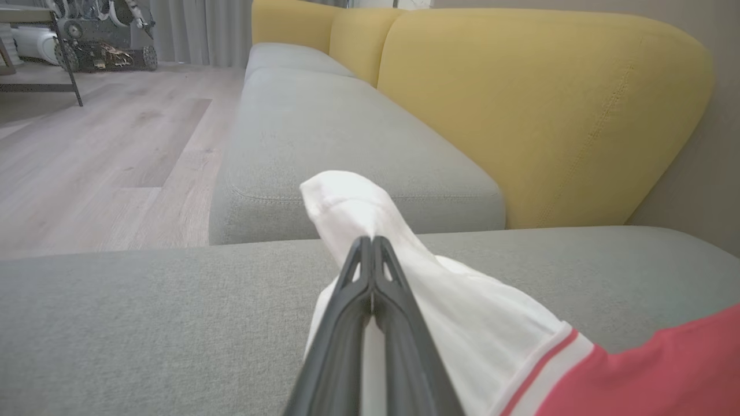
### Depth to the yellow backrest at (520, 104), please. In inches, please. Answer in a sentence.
The depth of the yellow backrest at (520, 104) is 23.5 inches.

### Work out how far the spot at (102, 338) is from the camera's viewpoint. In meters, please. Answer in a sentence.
From where the picture was taken, the spot at (102, 338) is about 0.177 meters away.

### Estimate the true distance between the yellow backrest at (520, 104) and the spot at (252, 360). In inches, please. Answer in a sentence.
Measured point to point, the yellow backrest at (520, 104) and the spot at (252, 360) are 26.4 inches apart.

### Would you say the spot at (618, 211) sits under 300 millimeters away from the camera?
No.

